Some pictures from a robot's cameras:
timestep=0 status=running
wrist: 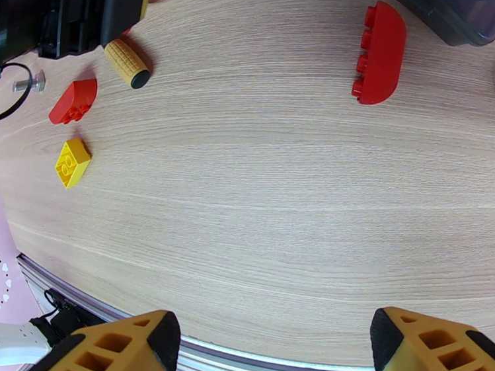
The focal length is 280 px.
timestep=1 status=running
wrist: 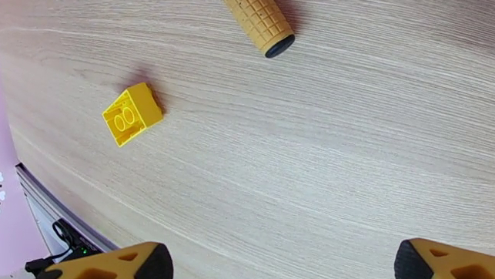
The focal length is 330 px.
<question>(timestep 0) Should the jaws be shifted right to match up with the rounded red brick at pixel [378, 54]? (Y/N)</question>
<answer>Y</answer>
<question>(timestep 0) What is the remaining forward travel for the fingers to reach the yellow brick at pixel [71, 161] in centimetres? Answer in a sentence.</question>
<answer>Looking down the gripper's axis, the fingertips are behind the yellow brick at pixel [71, 161] by 16 centimetres.</answer>
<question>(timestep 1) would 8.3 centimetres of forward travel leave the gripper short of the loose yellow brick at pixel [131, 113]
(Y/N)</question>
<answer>Y</answer>
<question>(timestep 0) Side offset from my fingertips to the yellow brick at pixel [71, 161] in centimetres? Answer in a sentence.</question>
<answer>Centering the tool tip on the yellow brick at pixel [71, 161] calls for a sideways translation of 21 centimetres to the left.</answer>
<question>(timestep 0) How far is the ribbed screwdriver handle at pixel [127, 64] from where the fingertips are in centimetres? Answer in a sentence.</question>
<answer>The ribbed screwdriver handle at pixel [127, 64] sits 21 centimetres from the gripper's fingertips.</answer>
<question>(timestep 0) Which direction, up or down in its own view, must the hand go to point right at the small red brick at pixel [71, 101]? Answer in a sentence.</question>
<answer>In the wrist camera image, pointing straight at the small red brick at pixel [71, 101] requires the gripper to move up.</answer>
